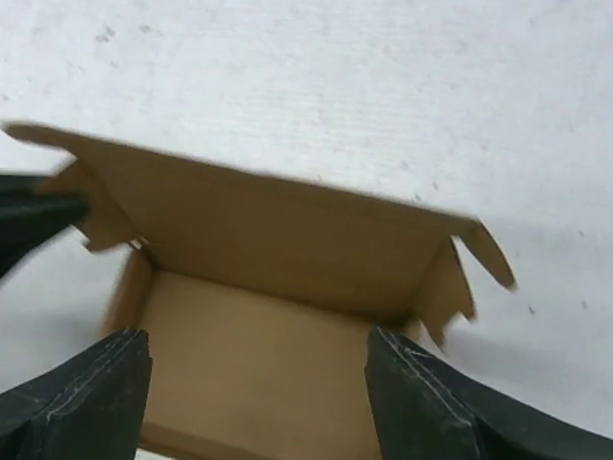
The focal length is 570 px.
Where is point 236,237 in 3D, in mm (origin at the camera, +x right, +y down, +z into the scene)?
(-27, 3, 221)

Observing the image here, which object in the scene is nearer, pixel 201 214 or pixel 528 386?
pixel 201 214

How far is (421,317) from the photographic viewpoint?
23.3 centimetres

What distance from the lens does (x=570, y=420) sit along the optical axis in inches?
9.46

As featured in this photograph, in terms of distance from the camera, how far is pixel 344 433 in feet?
0.831

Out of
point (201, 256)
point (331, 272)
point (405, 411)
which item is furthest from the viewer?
point (201, 256)

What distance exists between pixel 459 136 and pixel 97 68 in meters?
0.211

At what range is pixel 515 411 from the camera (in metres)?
0.089

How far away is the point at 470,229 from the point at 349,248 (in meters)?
0.047

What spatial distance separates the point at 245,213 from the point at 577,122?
0.169 meters

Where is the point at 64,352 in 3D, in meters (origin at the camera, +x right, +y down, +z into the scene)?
(-0.128, 0.065, 0.290)

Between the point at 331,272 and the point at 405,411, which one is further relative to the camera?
the point at 331,272

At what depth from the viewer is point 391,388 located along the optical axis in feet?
0.417

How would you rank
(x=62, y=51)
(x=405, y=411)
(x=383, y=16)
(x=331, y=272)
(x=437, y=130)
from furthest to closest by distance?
(x=62, y=51)
(x=383, y=16)
(x=437, y=130)
(x=331, y=272)
(x=405, y=411)

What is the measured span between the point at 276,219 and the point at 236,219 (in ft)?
0.057

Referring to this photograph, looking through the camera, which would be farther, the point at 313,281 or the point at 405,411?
the point at 313,281

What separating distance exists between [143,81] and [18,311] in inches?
5.84

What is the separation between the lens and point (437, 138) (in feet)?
0.929

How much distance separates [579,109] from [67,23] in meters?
0.294

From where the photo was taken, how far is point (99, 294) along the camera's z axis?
11.60 inches

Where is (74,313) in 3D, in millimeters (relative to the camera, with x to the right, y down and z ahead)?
(-124, 44, 294)

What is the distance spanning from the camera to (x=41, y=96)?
337 mm

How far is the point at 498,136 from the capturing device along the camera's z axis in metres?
0.278
